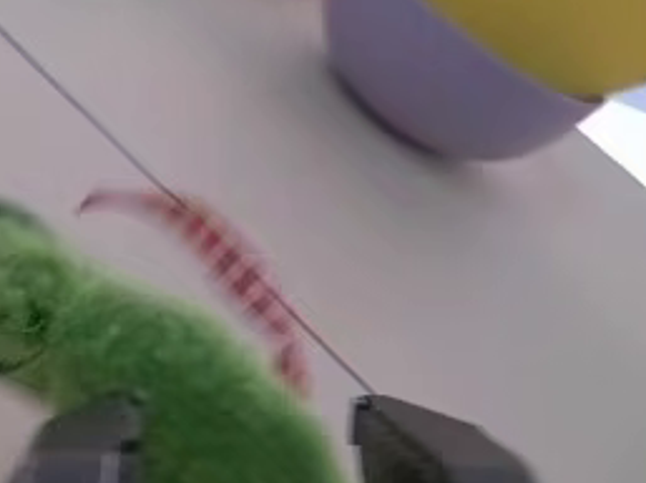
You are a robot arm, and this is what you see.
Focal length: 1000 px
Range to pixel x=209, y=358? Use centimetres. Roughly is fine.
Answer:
11 cm.
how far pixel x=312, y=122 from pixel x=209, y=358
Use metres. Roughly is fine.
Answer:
0.29 m.
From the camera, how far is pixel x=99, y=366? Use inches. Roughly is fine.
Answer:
4 in.
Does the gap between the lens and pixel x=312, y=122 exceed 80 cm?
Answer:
Nope.
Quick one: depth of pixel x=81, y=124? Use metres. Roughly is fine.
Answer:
0.29 m.
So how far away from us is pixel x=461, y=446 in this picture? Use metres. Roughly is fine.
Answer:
0.08 m.
